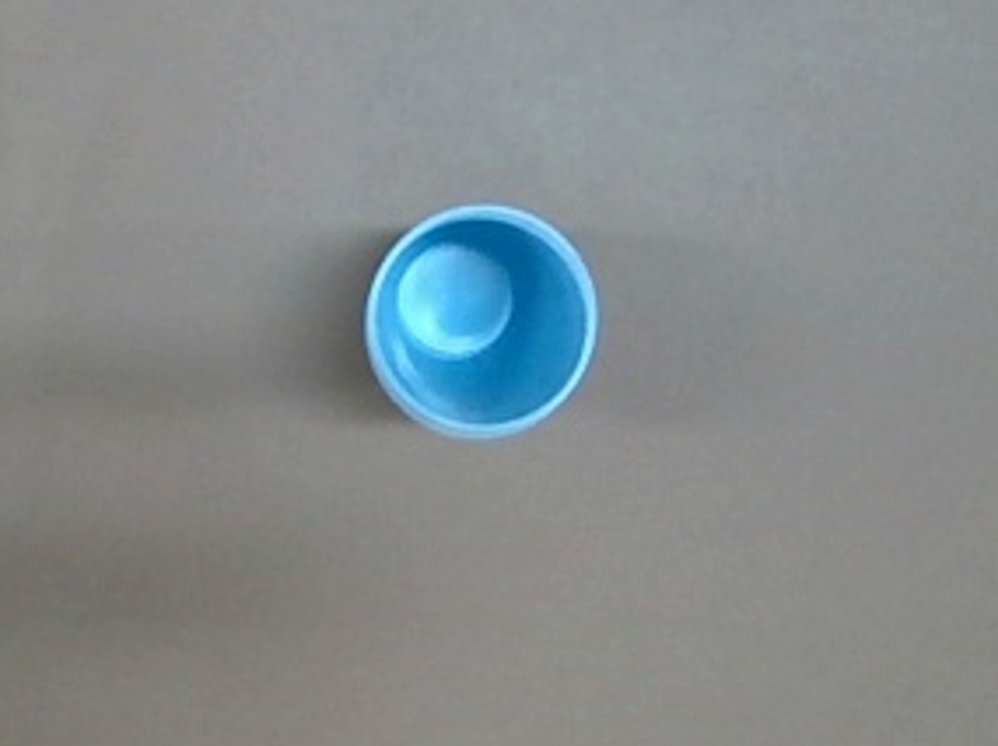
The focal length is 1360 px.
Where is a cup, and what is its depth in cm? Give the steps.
Location: (484, 295)
Opposite edges: (481, 208), (481, 436)
Size in pixels = 436 - 208 = 228 px
Real size ≈ 8.8 cm
Distance from the camera = focal length × real size / size in pixels = 1360 × 8.8 / 228 = 52.5 cm
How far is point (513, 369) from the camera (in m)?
0.55
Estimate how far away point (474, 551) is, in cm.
58.2
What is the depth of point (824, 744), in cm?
58.9
